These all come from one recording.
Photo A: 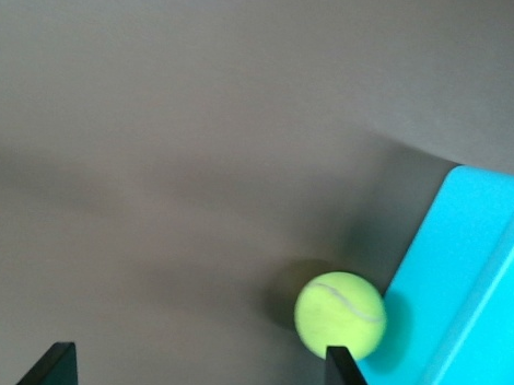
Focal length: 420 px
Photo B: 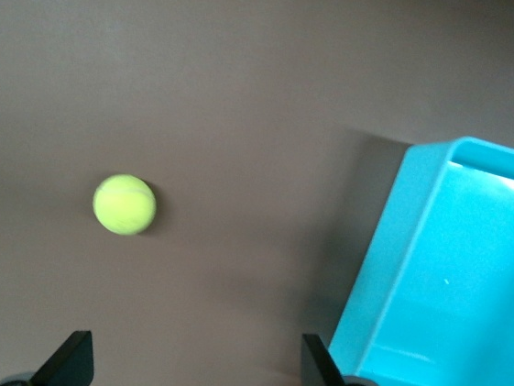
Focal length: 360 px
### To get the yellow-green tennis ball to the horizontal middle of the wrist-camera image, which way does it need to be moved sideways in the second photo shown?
Right

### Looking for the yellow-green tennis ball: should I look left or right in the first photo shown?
Right

